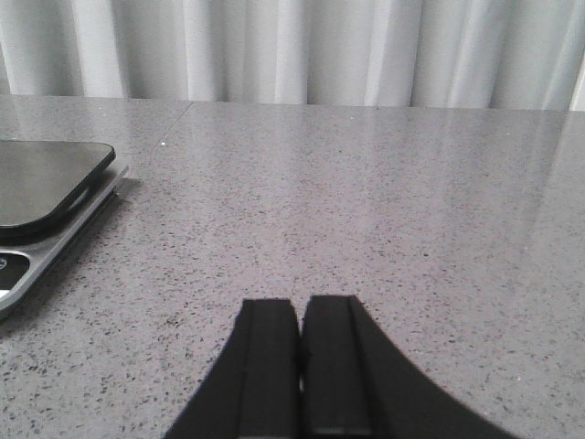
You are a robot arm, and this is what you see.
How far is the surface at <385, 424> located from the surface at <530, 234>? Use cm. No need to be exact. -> 32 cm
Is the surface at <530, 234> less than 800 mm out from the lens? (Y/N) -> Y
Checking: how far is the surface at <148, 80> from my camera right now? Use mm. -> 696 mm
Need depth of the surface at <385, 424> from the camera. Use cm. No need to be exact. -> 7 cm
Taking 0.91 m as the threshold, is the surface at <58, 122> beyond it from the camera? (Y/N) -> N
